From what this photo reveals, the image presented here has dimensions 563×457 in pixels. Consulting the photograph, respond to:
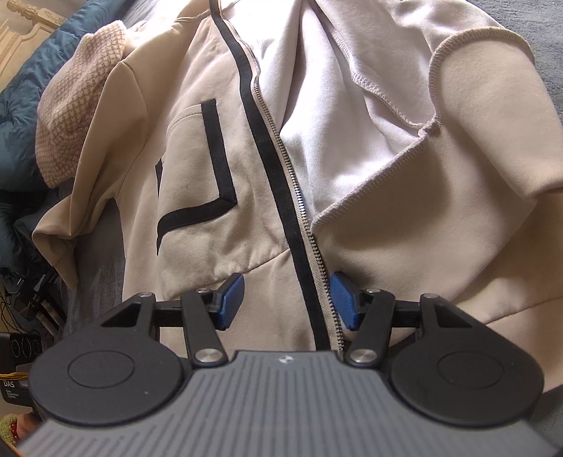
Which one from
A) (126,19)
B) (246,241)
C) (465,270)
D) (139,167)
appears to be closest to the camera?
(465,270)

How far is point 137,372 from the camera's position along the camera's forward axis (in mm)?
45

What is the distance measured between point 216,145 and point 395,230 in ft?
0.56

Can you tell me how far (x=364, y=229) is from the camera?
14.6 centimetres

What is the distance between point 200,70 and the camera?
0.28m

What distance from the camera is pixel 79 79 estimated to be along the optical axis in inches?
12.56

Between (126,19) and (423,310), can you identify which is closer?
(423,310)

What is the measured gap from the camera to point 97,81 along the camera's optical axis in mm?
328

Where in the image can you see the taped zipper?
(300, 219)

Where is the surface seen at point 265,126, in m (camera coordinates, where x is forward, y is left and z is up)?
(0.205, 0.016, 0.075)

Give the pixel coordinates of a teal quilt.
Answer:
(42,69)

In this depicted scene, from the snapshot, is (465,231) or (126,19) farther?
(126,19)

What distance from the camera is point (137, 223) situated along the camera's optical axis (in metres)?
0.27

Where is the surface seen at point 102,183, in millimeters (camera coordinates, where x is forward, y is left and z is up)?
(342, 291, 55)

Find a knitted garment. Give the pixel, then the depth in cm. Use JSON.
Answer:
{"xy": [77, 97], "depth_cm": 31.1}

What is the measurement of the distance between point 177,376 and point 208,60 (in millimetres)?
338

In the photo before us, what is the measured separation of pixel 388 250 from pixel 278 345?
10.5cm

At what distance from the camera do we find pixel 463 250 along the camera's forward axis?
0.418 feet

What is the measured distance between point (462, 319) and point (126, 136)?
404 mm

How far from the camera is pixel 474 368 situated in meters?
0.04
